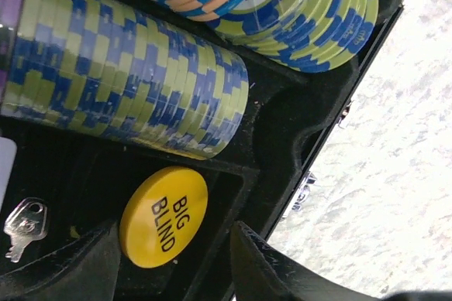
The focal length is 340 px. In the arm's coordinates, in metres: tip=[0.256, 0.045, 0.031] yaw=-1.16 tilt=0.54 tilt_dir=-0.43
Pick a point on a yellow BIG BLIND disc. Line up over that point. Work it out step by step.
Yellow BIG BLIND disc: pixel (167, 206)
Where the gripper would land: (173, 220)
Offset right in the image: about -0.003 m
Offset up in the image: about 0.009 m
Image right, in the arm's axes = (cos(yaw), sin(yaw)) = (cos(-1.16), sin(-1.16)) = (0.399, -0.917)
Image up, in the arm's axes = (-sin(yaw), cos(yaw)) = (0.917, 0.399)
Move = offset right * image right + offset up * image up = -0.003 * (0.399, -0.917) + 0.009 * (0.917, 0.399) = (0.007, 0.006) m
Target = tip + move = (0.256, 0.045) + (0.007, 0.006) = (0.263, 0.051) m
Distance to move = sqrt(0.007^2 + 0.006^2) = 0.009 m
Lined up to begin with (within 0.02 m)? 0.009 < 0.02, so yes
